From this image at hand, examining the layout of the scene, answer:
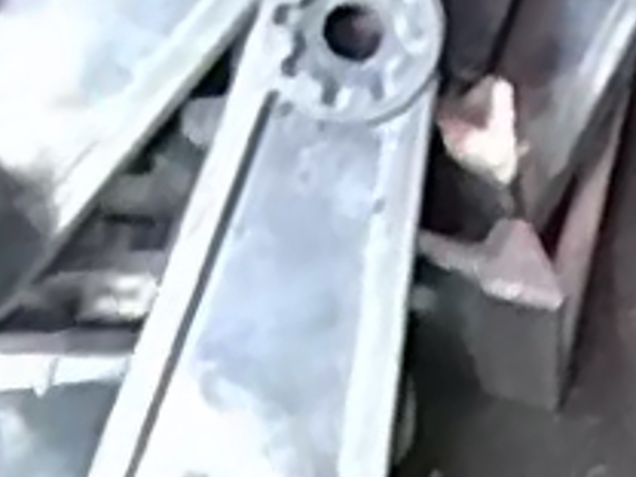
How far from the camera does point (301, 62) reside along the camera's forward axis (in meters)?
0.235

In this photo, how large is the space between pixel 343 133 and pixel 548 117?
5.0 cm

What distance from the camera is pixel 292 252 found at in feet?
0.773

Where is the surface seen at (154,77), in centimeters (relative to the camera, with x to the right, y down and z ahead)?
(-2.2, -2.2, 23.4)

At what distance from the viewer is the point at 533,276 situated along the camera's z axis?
0.238 m

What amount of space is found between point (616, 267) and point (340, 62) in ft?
0.217

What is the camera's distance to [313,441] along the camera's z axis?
23.7 cm

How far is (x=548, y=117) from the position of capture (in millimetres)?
271

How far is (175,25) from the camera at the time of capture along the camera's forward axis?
237 millimetres

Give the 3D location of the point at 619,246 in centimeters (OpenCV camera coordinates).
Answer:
(4.9, 0.1, 27.8)

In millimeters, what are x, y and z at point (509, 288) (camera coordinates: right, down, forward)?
(26, 7, 237)

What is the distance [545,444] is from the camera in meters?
0.259

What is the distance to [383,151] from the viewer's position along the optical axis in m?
0.233

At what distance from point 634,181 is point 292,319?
0.077 meters

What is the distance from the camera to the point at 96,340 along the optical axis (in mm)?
264
